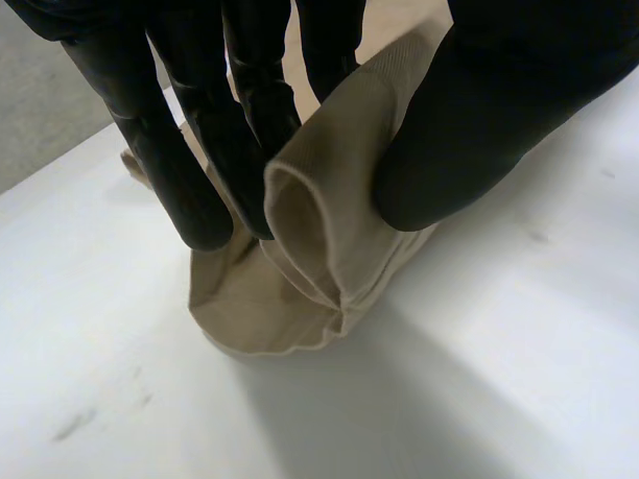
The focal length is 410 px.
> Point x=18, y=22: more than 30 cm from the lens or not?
yes
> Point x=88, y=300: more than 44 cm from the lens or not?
no
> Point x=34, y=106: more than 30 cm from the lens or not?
yes
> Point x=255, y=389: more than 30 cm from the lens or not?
no
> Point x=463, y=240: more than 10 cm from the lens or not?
yes
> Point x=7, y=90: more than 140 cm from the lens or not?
no
